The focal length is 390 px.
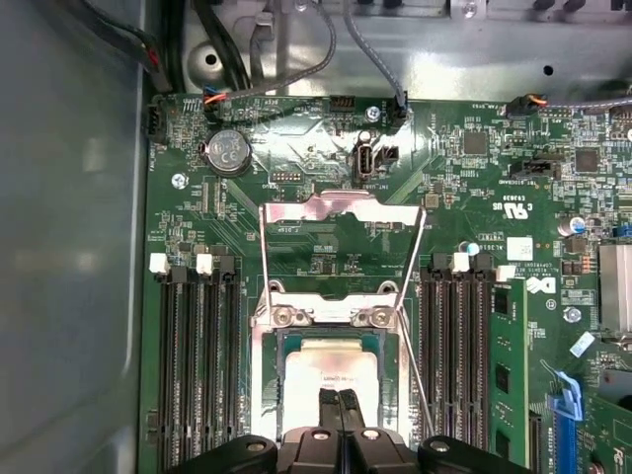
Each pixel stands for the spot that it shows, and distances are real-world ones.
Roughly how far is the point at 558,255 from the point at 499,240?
0.103 ft

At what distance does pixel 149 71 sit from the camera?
0.173m

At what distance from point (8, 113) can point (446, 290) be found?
17.8 cm

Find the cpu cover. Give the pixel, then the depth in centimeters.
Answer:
(326,314), 18.4 centimeters

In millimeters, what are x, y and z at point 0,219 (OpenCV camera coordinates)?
(-84, -6, 103)

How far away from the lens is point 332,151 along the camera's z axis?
194 mm

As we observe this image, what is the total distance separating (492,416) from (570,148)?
0.457 feet

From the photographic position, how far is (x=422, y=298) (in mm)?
190

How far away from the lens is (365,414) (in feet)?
0.584

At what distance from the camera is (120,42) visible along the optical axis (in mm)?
141

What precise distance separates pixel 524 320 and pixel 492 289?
0.027 metres

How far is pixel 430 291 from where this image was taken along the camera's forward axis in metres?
0.189

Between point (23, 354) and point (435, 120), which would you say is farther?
point (435, 120)

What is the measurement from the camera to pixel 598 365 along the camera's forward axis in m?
0.193

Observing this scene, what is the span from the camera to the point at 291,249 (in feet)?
0.626

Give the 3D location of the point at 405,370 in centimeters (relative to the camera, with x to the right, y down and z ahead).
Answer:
(4.3, 6.2, 18.7)

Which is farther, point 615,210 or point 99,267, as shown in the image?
point 615,210

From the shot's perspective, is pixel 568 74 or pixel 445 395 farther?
pixel 568 74
